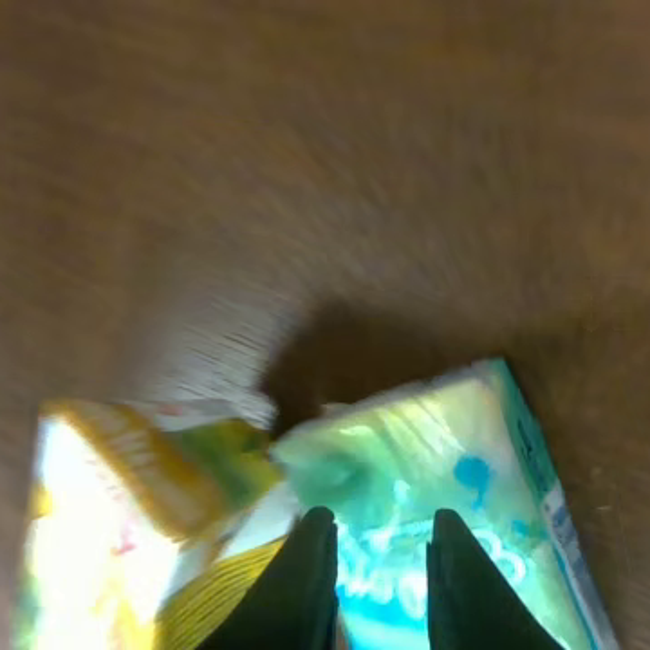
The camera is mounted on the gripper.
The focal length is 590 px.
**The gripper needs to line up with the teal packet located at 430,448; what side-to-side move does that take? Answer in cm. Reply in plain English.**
The side-to-side move that centers the gripper on the teal packet located at 430,448 is 1 cm right.

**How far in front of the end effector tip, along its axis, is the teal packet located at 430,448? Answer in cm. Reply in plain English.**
Only counting the approach direction, the teal packet located at 430,448 is forward of the fingertip plane by 2 cm.

